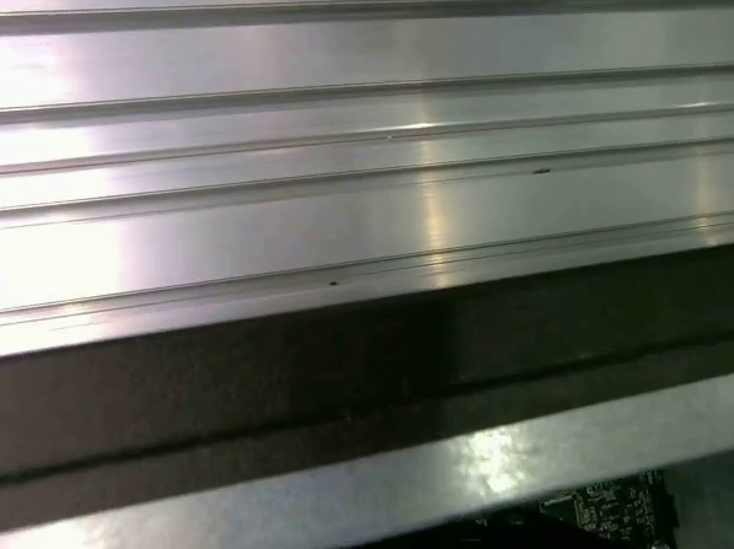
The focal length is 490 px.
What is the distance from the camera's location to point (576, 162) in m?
0.233

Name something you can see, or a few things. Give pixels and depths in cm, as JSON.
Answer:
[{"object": "table slats", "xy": [339, 127], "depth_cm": 21.5}]

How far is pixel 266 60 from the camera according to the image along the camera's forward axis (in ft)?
0.692

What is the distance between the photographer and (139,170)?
0.645 ft

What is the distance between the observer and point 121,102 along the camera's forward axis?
0.198 metres

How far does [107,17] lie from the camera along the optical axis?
0.199 metres

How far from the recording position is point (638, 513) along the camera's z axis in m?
0.204

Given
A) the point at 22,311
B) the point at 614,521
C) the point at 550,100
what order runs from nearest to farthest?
the point at 22,311
the point at 614,521
the point at 550,100

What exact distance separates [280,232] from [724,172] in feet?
0.735

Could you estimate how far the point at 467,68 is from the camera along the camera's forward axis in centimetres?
22.8

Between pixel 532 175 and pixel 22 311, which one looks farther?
pixel 532 175

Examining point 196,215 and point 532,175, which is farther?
point 532,175

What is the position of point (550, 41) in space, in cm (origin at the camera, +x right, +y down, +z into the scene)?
(8.9, -11.3, 23.7)

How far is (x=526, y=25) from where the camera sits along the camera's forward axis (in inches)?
9.29

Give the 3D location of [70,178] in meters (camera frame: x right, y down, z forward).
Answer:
(-0.118, -0.038, 0.192)

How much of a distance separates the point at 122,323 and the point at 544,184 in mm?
191

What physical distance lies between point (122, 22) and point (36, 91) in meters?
0.045

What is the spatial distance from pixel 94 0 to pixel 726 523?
0.364 meters
